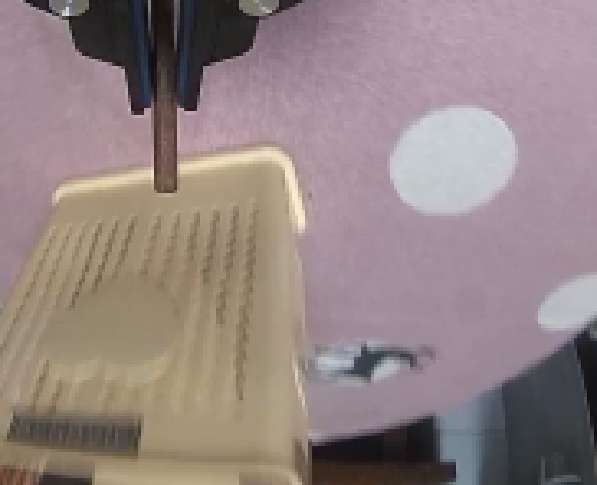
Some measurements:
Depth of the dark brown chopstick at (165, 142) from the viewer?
12.8 centimeters
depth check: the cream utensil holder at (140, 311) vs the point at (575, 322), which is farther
the point at (575, 322)
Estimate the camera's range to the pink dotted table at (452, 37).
19.3 centimeters
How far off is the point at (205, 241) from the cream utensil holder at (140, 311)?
4.1 centimeters
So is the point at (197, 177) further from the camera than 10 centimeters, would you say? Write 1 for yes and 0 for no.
1
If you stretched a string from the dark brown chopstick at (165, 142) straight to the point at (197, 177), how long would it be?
10.3 centimeters
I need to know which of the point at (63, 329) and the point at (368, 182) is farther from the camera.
the point at (368, 182)
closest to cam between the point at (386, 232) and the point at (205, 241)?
the point at (205, 241)
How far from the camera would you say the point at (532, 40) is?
19.3 centimeters
